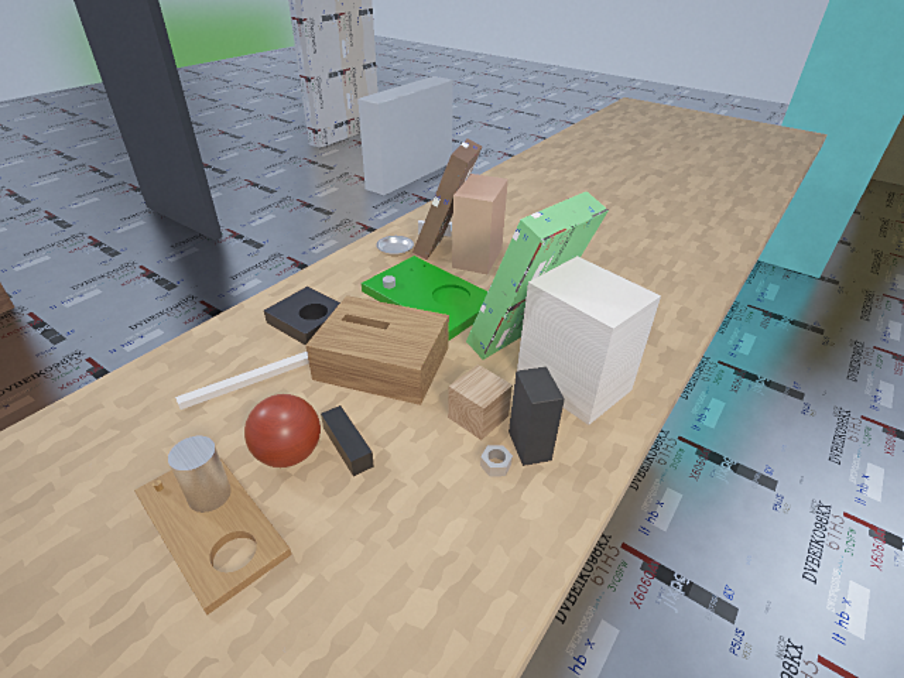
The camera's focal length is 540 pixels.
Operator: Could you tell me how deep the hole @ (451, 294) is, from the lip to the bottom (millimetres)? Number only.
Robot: 5
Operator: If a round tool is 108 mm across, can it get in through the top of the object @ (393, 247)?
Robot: No.
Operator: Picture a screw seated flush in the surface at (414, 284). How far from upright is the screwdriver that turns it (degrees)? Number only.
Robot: 0
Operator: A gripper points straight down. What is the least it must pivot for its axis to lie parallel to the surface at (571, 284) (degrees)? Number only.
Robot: 90
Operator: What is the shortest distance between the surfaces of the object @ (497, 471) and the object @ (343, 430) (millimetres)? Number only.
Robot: 99
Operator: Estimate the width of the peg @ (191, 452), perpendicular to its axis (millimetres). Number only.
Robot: 35
